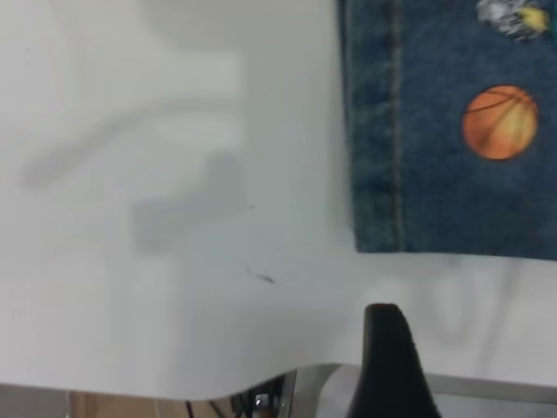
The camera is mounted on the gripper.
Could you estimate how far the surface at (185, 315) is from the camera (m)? The surface at (185, 315) sits about 0.223 m away.
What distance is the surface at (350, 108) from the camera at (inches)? 8.1 in, roughly.
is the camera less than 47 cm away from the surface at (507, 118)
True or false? True
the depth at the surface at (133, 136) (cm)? It's about 21.1 cm away.
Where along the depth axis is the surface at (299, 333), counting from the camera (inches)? 8.8 in.
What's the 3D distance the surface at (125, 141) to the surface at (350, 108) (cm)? About 8.3 cm apart.
